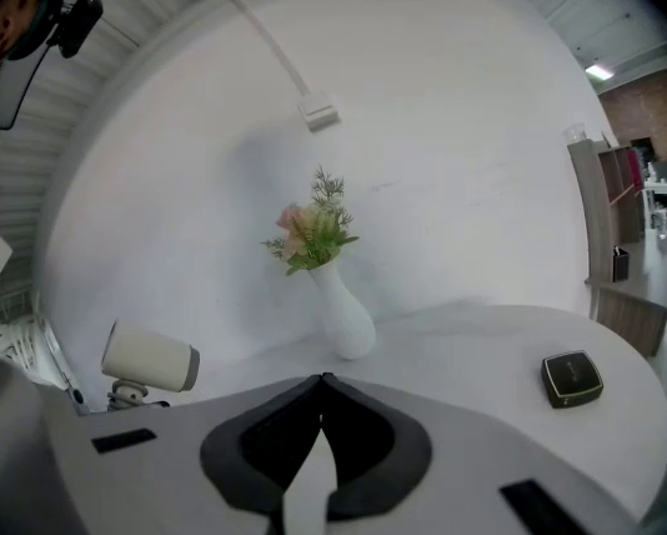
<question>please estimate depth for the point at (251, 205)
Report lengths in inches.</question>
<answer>19.2 in.</answer>
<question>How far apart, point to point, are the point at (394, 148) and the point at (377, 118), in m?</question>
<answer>0.099 m.</answer>
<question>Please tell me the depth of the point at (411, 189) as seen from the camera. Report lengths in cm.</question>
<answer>46.9 cm.</answer>
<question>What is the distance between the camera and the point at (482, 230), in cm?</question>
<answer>47.5 cm.</answer>
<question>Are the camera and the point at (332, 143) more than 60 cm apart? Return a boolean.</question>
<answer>False</answer>
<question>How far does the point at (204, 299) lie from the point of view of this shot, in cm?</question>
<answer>53.1 cm.</answer>
